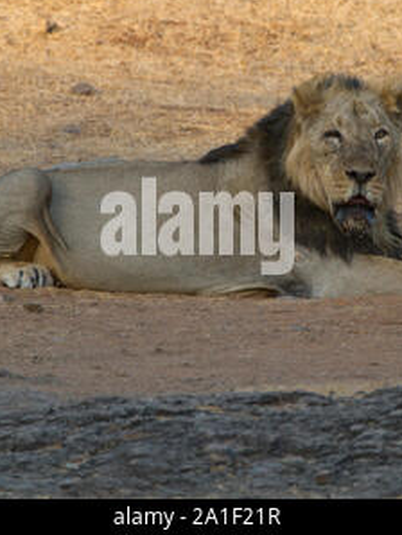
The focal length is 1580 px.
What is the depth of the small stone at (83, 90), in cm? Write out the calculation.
Opposite edges: (70, 89), (97, 91)
Real size: about 27.6 cm
Size in pixels = sqrt((97 - 70)^2 + (91 - 89)^2) = 27 px
Distance from the camera = focal length * real size / size in pixels = 1580 * 27.6 / 27 = 1615.1 cm
